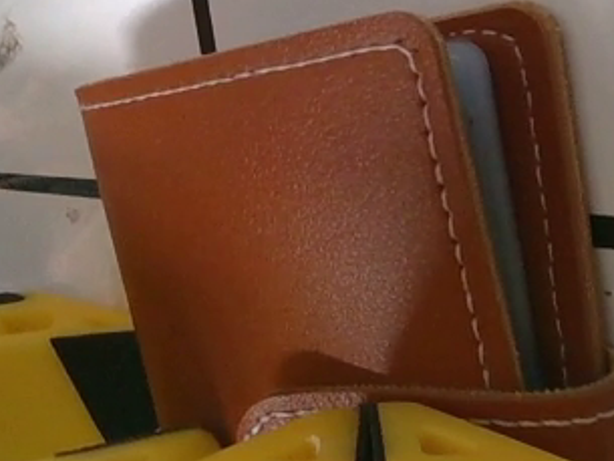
pixel column 536, row 315 distance to camera: 0.092 metres.
nearer to lens (pixel column 439, row 164 / pixel column 137, row 403): Pixel column 439, row 164.
range to pixel column 307, row 391: 0.103 metres.
camera depth of pixel column 184, row 455: 0.118 metres.
measured distance pixel column 536, row 315 to pixel column 302, row 117: 0.035 metres.
pixel column 302, row 117 depth: 0.091 metres.
pixel column 347, row 276 distance to camera: 0.095 metres.
distance between pixel column 307, row 391 and pixel column 137, row 403: 0.064 metres.
